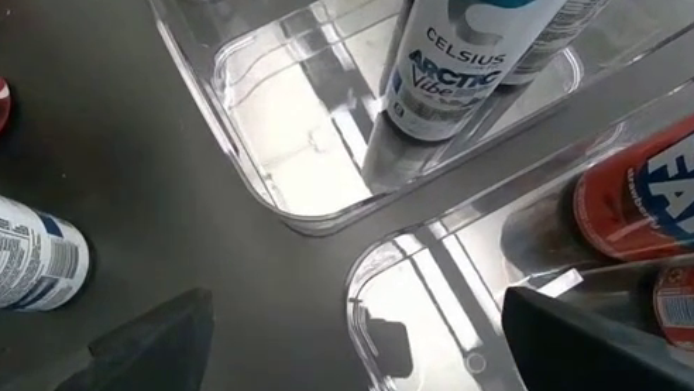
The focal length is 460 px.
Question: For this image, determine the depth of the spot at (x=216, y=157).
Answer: around 11.6 inches

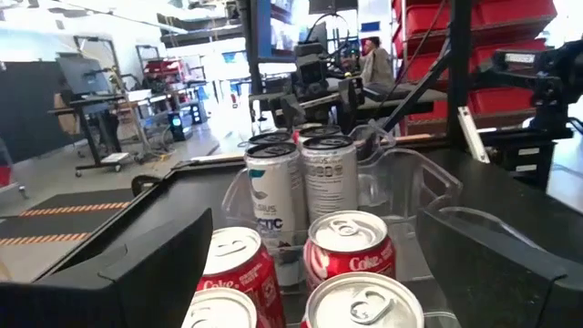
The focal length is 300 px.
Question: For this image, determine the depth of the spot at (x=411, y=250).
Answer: around 14.7 inches

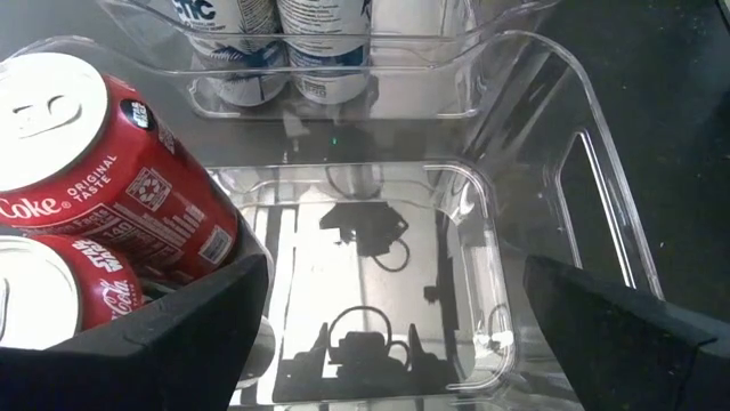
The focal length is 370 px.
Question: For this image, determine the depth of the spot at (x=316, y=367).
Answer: around 8.3 inches

